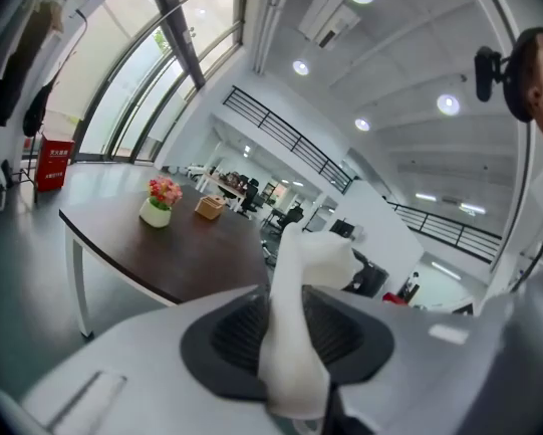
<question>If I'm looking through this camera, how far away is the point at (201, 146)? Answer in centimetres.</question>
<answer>522.6 cm</answer>
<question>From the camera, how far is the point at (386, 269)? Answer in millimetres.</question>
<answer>3110 mm</answer>
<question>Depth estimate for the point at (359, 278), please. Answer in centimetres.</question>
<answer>259.8 cm</answer>
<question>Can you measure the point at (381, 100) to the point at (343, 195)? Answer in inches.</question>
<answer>155.3 in</answer>
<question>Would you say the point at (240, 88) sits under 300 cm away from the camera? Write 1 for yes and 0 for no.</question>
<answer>0</answer>
